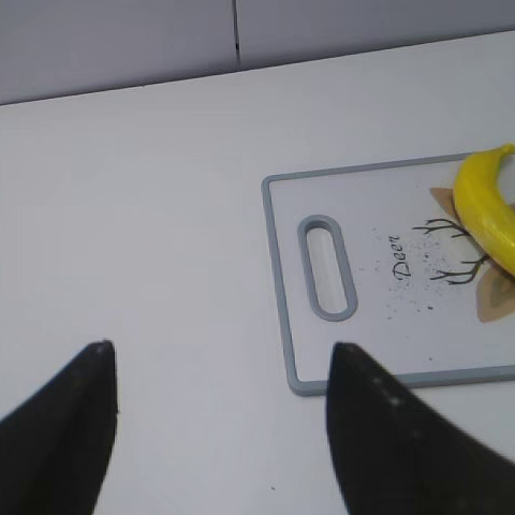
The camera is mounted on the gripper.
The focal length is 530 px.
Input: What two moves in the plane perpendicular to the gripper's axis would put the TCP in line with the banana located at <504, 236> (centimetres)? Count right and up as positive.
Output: [+23.4, -7.5]
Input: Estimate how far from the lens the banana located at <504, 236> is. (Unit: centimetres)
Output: 43.2
